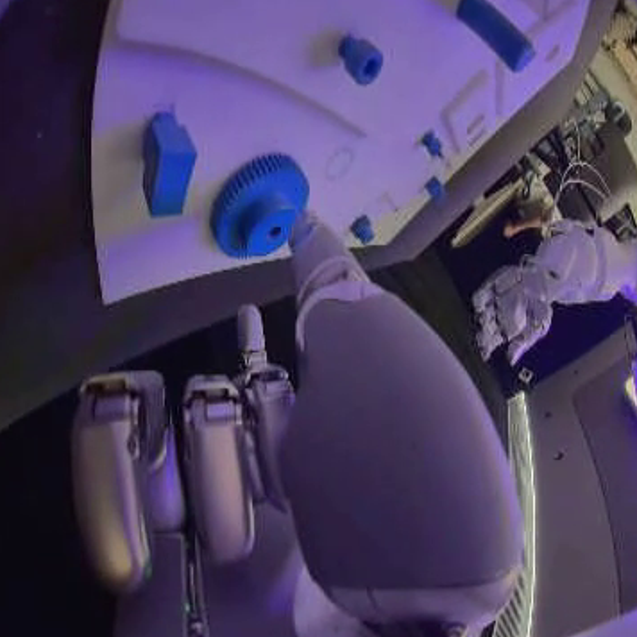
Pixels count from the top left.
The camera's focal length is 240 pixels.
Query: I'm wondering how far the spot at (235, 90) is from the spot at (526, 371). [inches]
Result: 129.7 inches
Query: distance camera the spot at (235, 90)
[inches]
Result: 3.1 inches
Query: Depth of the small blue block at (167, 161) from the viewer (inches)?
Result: 2.3 inches
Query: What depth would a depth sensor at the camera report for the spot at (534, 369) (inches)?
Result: 83.5 inches
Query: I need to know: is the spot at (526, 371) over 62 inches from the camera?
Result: Yes
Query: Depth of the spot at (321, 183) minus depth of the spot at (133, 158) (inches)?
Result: 3.8 inches
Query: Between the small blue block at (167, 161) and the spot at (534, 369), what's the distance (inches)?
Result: 130.7 inches
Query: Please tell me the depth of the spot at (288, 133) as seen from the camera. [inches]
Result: 4.5 inches
